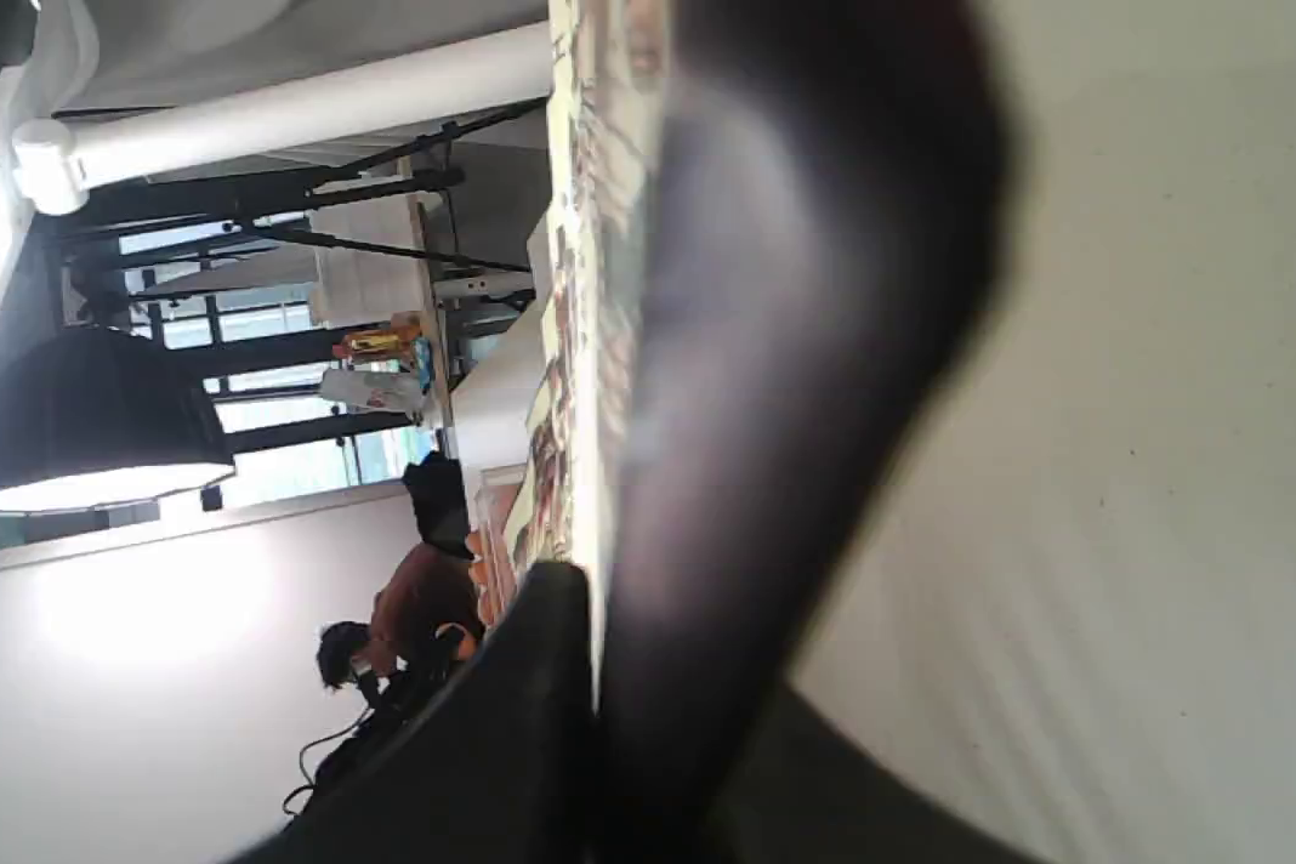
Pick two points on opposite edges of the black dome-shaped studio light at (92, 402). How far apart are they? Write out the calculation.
True size ≈ 55.2 cm
Edge pixels: (85, 327), (103, 510)
Size in pixels = sqrt((103 - 85)^2 + (510 - 327)^2) = 184 px
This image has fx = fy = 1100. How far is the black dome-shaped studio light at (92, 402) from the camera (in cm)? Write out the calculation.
Depth = focal length * true size / size in pixels = 1100 * 55.2 / 184 = 330.0 cm
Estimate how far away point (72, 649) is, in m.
3.364
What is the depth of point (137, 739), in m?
3.310
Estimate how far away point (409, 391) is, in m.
2.806
